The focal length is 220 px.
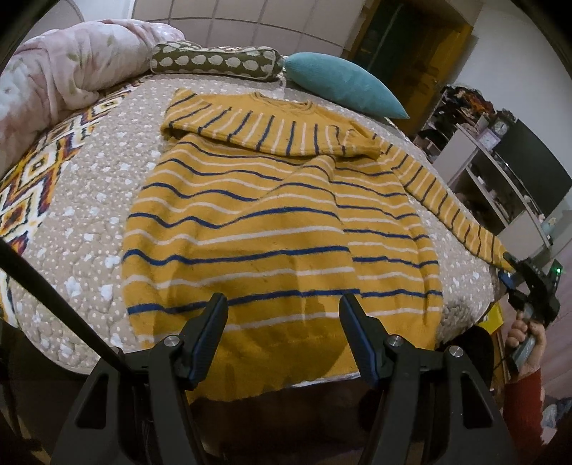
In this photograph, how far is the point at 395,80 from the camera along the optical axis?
2.276m

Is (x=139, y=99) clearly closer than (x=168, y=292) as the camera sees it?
No

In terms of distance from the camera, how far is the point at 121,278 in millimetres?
138

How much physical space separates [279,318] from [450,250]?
33.2 centimetres

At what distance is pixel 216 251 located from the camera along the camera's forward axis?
0.577 ft

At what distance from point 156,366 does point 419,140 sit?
2771 mm

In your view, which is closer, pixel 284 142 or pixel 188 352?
pixel 188 352

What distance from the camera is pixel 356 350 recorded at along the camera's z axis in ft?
0.274

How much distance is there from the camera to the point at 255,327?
15.0 cm

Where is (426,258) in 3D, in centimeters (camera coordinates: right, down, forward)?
(18.2, 2.4, 24.0)

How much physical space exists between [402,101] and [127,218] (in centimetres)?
327.2

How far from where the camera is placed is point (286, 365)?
0.485 feet

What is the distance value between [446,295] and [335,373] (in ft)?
0.694

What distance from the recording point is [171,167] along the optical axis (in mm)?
205

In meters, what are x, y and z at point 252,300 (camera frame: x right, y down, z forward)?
(-0.024, 0.046, 0.160)

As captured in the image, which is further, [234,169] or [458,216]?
[458,216]

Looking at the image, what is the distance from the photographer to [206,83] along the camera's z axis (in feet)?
1.479

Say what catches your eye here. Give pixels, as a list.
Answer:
- bed [89, 186]
